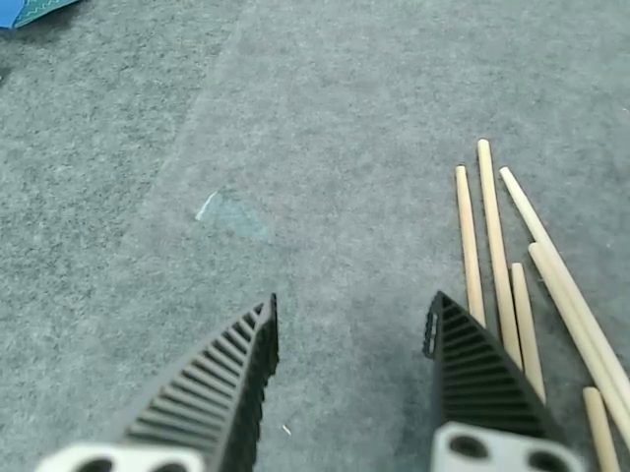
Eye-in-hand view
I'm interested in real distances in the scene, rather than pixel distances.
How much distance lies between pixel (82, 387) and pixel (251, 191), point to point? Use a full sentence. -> The direct distance between pixel (82, 387) and pixel (251, 191) works out to 12.2 centimetres.
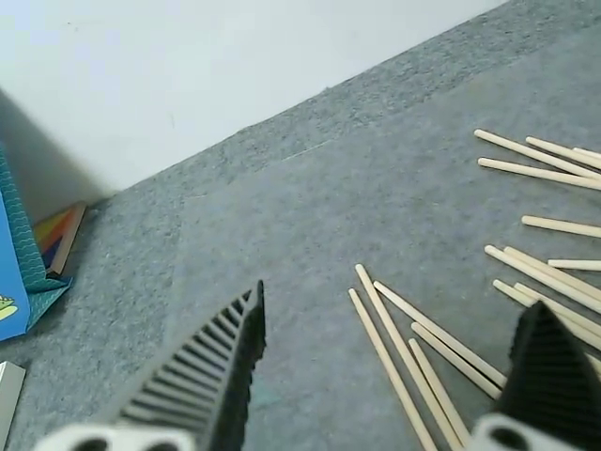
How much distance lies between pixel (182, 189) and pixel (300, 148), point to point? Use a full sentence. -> The direct distance between pixel (182, 189) and pixel (300, 148) works out to 15.0 centimetres.
